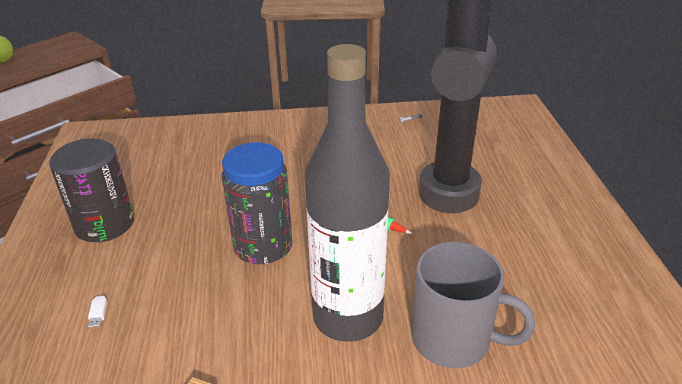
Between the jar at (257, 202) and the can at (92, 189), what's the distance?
203 mm
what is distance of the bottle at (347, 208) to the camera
512 mm
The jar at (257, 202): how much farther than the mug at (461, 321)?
97 mm
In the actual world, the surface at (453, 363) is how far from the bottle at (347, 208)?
199 mm
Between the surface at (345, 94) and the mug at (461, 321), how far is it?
235 mm
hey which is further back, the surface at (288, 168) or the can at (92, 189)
the surface at (288, 168)
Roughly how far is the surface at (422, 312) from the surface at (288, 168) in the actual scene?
365 mm
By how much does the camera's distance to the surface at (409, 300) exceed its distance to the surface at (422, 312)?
91 mm
